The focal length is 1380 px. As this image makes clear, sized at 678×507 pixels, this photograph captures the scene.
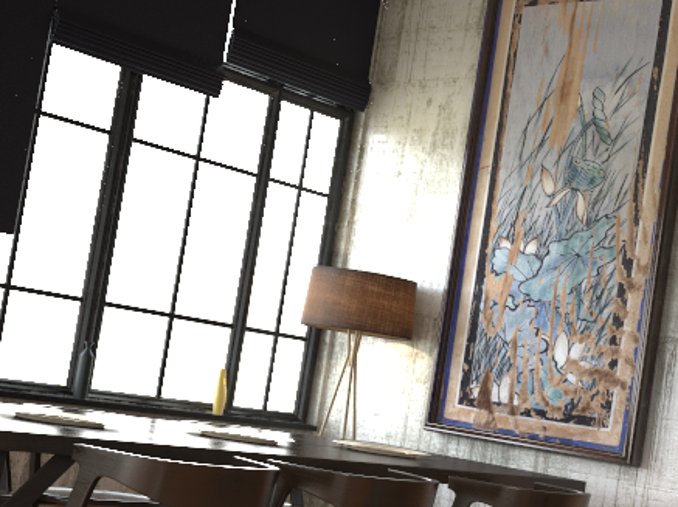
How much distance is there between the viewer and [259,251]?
9.50 metres

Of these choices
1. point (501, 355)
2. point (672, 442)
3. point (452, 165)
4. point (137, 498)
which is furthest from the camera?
point (452, 165)

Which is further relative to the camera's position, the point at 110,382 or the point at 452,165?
the point at 452,165

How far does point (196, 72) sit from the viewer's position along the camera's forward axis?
890 cm

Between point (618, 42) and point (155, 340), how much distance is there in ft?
11.4

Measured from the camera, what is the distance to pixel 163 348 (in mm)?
8972

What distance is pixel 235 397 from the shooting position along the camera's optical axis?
9400 millimetres

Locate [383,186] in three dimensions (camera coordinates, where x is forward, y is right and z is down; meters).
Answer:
(9.78, 0.32, -0.47)

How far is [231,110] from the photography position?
9278mm

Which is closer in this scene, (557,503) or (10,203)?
(557,503)

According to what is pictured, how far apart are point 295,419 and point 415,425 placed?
999 mm

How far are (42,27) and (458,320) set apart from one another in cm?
314

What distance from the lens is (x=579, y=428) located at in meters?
8.16

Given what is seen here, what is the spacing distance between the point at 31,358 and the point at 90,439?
3321mm

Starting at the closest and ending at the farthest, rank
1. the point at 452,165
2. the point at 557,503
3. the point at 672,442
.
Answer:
1. the point at 557,503
2. the point at 672,442
3. the point at 452,165

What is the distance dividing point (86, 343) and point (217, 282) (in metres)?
1.14

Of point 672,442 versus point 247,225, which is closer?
point 672,442

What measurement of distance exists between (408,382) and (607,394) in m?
1.66

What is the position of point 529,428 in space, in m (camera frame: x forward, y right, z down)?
(8.42, 1.18, 1.09)

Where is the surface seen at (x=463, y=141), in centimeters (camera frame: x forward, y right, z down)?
(932, 84, -76)

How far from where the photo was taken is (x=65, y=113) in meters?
8.41

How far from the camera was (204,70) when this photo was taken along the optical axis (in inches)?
352

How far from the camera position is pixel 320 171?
9857 millimetres
